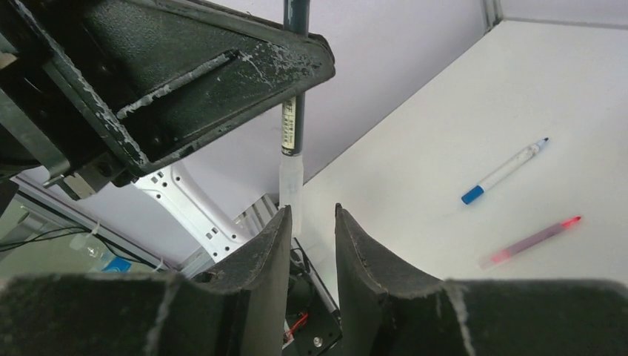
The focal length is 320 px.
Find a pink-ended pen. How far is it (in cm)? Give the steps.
Pixel: (518, 248)
Opposite edges: (481, 266), (581, 216)
Size in the image = sqrt((581 - 481)^2 + (266 - 216)^2) = 112 px
Actual size: about 14.0 cm
Depth = focal length * actual size / size in the image = 320 * 14.0 / 112 = 40.0 cm
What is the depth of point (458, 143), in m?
0.59
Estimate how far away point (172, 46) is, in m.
0.12
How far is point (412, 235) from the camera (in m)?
0.52
